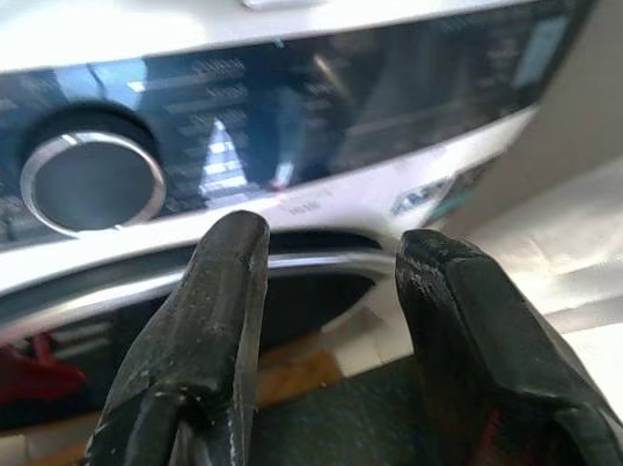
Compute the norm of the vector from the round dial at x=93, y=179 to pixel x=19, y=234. 5.1 cm.
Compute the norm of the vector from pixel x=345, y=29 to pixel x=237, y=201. 9.7 cm.
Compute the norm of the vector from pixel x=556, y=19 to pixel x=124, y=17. 22.9 cm.
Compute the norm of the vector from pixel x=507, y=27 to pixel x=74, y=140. 21.1 cm.
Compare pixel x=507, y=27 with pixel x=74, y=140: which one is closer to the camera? Pixel x=74, y=140.
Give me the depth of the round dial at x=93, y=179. 16.4 cm.
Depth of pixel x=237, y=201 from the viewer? 23.6 cm.
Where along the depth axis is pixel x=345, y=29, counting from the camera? 18.5 cm.
